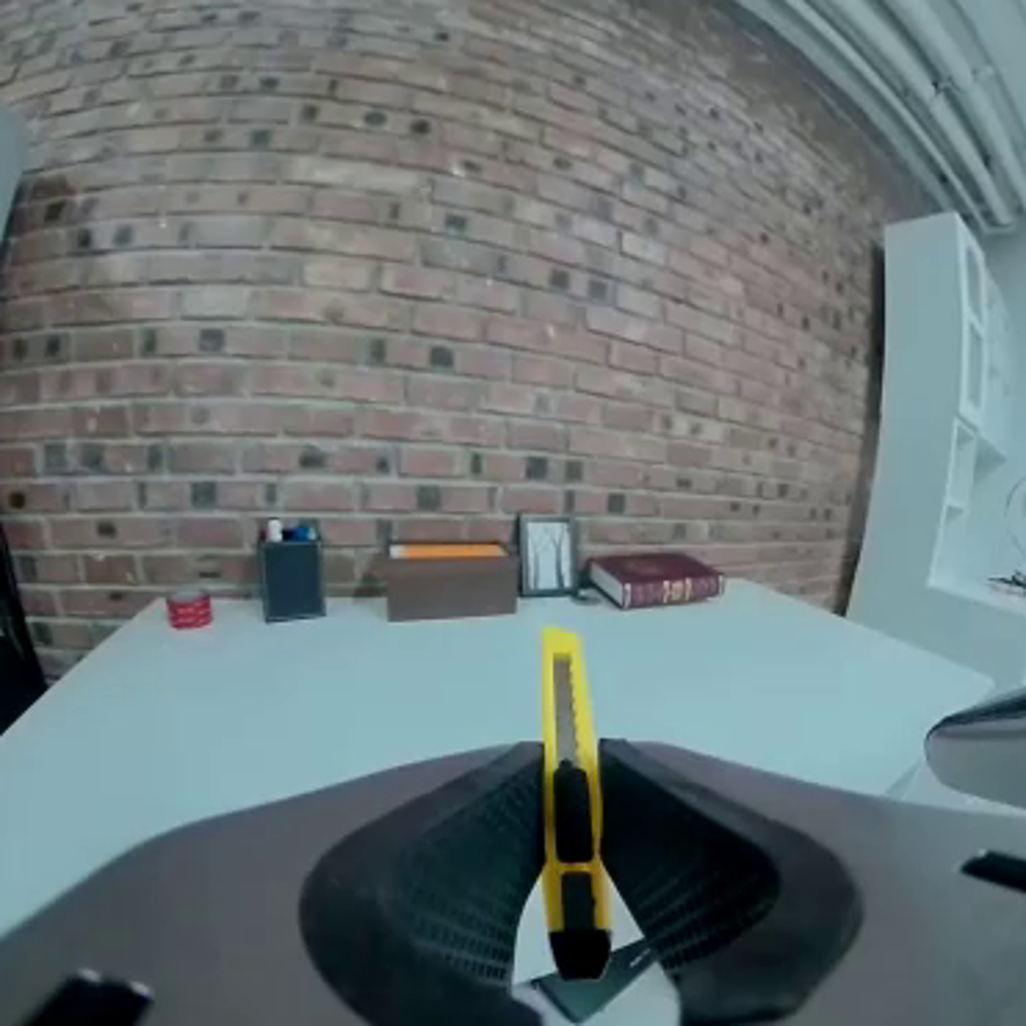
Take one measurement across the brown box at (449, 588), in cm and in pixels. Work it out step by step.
Actual span ≈ 19.0 cm
Endpoints: (388, 591), (516, 585)
Span in pixels = √((516 − 388)² + (591 − 585)²) = 128 px
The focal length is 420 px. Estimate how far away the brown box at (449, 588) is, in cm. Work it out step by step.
Depth = focal length × actual span ÷ span in pixels = 420 × 19.0 ÷ 128 = 62.3 cm
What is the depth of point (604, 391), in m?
0.788
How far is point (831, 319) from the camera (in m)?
1.056
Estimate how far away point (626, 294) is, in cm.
76.5
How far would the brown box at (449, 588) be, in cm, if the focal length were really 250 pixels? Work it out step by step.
Depth = focal length × actual span ÷ span in pixels = 250 × 19.0 ÷ 128 = 37.1 cm
